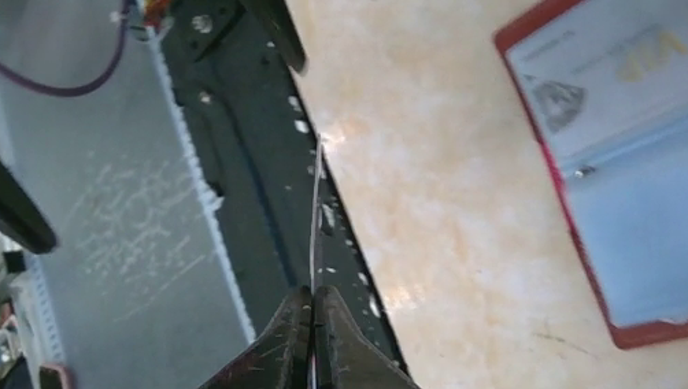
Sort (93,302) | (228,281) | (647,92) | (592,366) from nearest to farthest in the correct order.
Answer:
1. (647,92)
2. (592,366)
3. (228,281)
4. (93,302)

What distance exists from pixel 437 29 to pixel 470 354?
0.175 metres

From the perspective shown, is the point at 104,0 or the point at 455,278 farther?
the point at 104,0

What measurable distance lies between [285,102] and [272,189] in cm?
6.1

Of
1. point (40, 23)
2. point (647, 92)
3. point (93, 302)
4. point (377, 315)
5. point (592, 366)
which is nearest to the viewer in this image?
point (647, 92)

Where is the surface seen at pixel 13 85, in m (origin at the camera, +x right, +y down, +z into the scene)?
(-0.408, -0.134, 0.721)

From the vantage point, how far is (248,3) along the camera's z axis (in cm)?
15.3

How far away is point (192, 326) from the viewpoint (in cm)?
48.7

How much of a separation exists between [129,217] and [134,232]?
15 millimetres

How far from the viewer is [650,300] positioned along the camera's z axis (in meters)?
0.244

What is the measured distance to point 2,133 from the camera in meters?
0.754

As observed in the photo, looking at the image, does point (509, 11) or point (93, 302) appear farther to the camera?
point (93, 302)

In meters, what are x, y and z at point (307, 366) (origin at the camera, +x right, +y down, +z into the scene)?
(-0.006, 0.029, 0.099)

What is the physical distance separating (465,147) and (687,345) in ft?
0.446

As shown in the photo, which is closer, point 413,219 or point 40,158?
point 413,219

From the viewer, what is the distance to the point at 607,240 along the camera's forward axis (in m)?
0.256

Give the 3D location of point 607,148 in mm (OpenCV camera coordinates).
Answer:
(113, -20, 256)

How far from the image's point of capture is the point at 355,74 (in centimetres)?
36.1

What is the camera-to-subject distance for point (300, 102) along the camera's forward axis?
1.303 feet

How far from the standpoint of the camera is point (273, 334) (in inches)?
4.26

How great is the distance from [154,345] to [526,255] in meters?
0.372

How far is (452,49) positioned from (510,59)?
0.132 ft

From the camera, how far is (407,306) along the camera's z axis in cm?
34.4
